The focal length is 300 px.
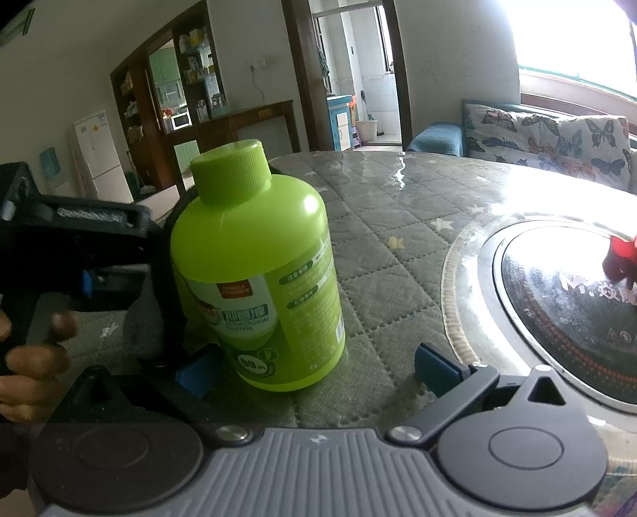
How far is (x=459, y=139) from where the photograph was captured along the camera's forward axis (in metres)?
1.237

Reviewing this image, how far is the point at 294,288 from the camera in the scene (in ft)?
0.385

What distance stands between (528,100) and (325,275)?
2315 millimetres

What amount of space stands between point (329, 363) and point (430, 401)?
2.35 inches

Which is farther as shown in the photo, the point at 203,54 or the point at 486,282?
the point at 203,54

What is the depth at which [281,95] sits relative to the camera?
2108 mm

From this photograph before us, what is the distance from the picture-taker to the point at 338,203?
37.1 cm

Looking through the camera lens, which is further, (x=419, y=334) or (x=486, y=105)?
(x=486, y=105)

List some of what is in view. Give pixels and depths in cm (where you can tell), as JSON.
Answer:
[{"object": "quilted table cover", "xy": [398, 222], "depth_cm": 30.5}, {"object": "lime-green bottle", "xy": [259, 270], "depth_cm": 10.6}, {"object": "butterfly-print sofa", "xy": [550, 134], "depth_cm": 111.1}, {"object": "round dark glass cooktop", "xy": [557, 310]}]

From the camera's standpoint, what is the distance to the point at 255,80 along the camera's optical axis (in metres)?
2.115

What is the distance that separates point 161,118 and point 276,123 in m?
2.368

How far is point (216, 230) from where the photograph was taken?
10.2 cm

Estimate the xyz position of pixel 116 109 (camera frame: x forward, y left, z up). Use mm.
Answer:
(3085, 2985, 2485)

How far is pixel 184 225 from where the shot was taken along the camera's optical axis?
0.109 meters

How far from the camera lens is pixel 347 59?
3.287 metres

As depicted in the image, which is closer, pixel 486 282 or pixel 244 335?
pixel 244 335

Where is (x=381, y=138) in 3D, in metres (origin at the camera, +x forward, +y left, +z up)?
(3.675, -0.858, 1.907)

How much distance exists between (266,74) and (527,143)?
6.671ft
